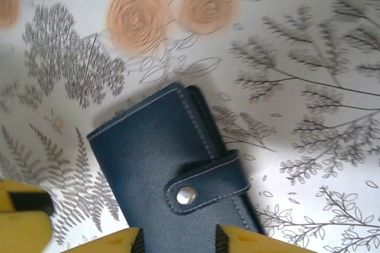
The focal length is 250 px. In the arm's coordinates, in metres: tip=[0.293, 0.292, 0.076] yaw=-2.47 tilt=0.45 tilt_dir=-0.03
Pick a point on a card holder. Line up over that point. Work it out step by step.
Card holder: at (163, 175)
Spot straight below the gripper: (205, 200)
Gap right in the picture ≈ -0.025 m
Gap up in the picture ≈ 0.010 m
Picture right, in the arm's axes = (cos(yaw), sin(yaw)) = (cos(-2.47), sin(-2.47)) = (-0.783, -0.622)
Picture up, in the arm's axes = (-sin(yaw), cos(yaw)) = (0.622, -0.783)
Move = gap right * picture right + gap up * picture up = -0.025 * (-0.783, -0.622) + 0.010 * (0.622, -0.783) = (0.026, 0.008) m
Goal = tip + move = (0.293, 0.292) + (0.026, 0.008) = (0.319, 0.300) m
Length of the move = sqrt(0.026^2 + 0.008^2) = 0.027 m
Lined up already (within 0.02 m)? 0.027 >= 0.02, so no
